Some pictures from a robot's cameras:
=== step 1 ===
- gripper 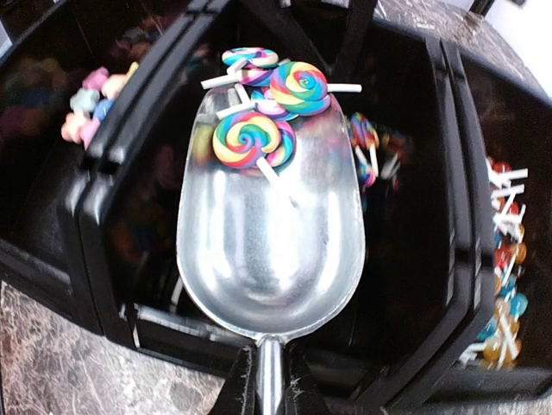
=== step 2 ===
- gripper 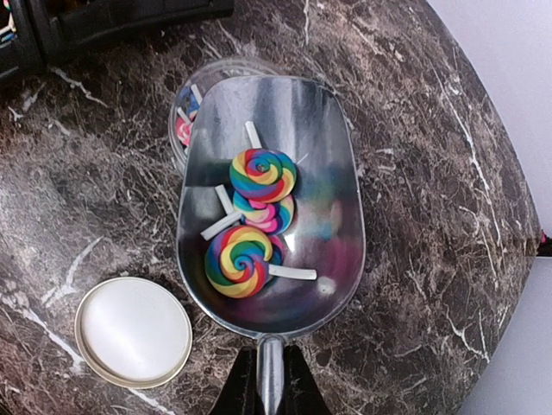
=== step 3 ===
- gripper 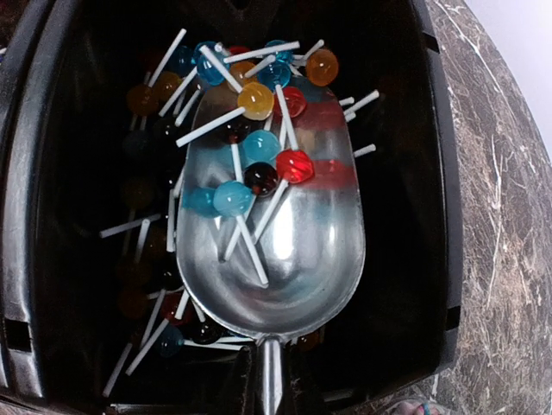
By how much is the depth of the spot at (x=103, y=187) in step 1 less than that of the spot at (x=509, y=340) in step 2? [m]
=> 0.269
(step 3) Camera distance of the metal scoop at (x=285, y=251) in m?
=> 0.111
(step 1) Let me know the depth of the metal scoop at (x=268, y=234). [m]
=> 0.108
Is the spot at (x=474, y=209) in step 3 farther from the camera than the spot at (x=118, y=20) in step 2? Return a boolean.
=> True
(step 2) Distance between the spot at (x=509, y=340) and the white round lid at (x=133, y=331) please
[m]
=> 0.547
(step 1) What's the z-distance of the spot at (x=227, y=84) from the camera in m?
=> 0.118
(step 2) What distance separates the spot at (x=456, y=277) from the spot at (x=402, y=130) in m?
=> 0.188
